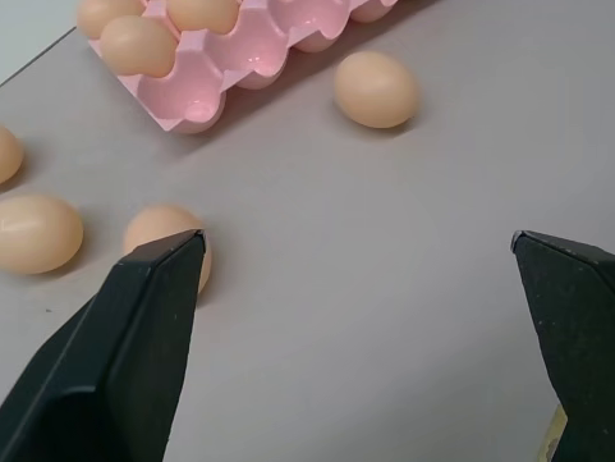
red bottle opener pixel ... Red bottle opener not found
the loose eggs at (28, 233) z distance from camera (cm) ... 23
